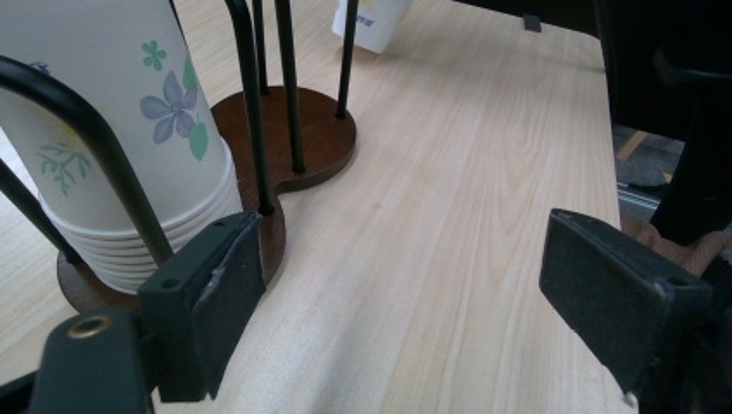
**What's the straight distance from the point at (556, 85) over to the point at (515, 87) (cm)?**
Approximately 4.6 cm.

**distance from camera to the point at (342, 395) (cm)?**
Approximately 16.0 cm.

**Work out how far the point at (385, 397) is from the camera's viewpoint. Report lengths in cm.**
Approximately 16.1 cm.

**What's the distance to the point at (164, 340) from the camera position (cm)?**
Approximately 6.5 cm.

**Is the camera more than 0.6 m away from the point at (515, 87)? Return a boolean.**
False

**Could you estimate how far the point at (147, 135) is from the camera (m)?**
Approximately 0.118 m.

